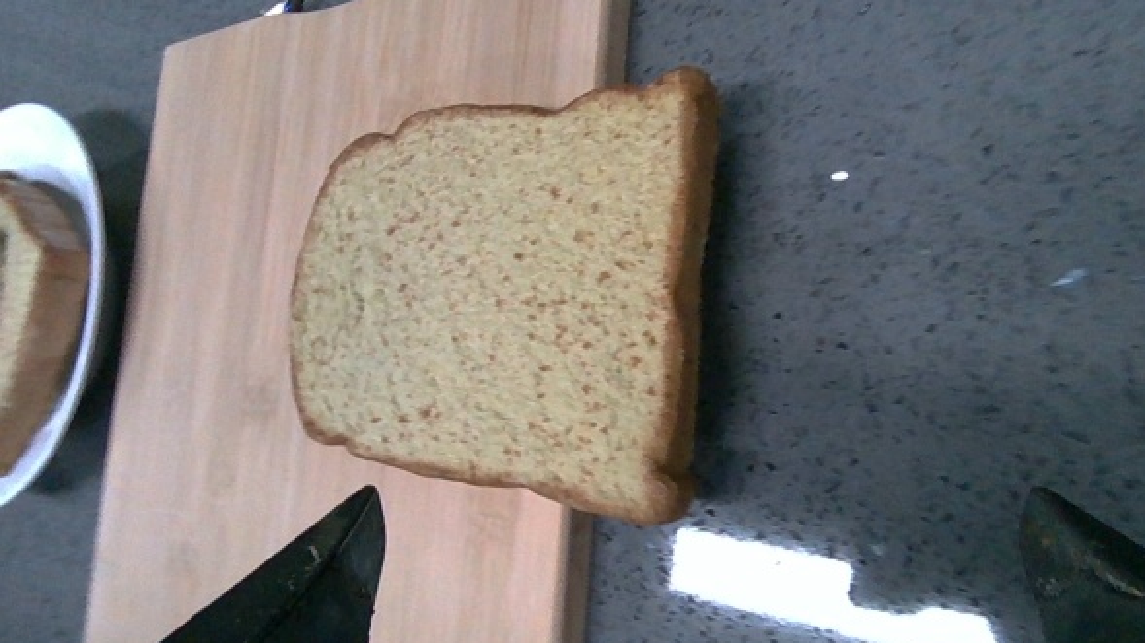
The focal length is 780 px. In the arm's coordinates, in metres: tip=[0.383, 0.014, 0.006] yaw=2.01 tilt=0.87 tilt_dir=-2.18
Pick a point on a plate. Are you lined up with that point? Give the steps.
Plate: at (41, 146)
Where the gripper would land if lowered straight down: (869, 505)
Gap right in the picture ≈ -0.372 m
Gap up in the picture ≈ 0.159 m
Picture right, in the arm's axes = (cos(yaw), sin(yaw)) = (cos(2.01), sin(2.01)) = (-0.425, 0.905)
Picture up, in the arm's axes = (-sin(yaw), cos(yaw)) = (-0.905, -0.425)
Move = gap right × picture right + gap up × picture up = -0.372 × (-0.425, 0.905) + 0.159 × (-0.905, -0.425) = (0.014, -0.404) m
Goal = tip + move = (0.383, 0.014) + (0.014, -0.404) = (0.397, -0.390) m
Distance to move = √(0.014² + (-0.404)²) = 0.404 m
Lined up (within 0.02 m)? 0.404 ≥ 0.02, so no
